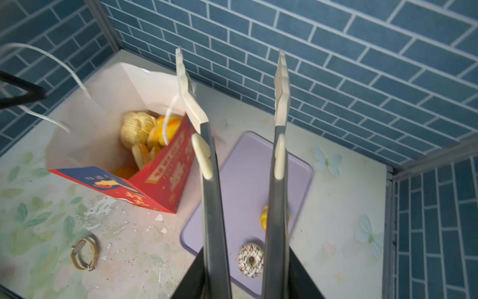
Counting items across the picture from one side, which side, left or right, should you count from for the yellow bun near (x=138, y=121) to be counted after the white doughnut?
Right

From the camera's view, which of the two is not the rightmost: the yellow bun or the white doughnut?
The yellow bun

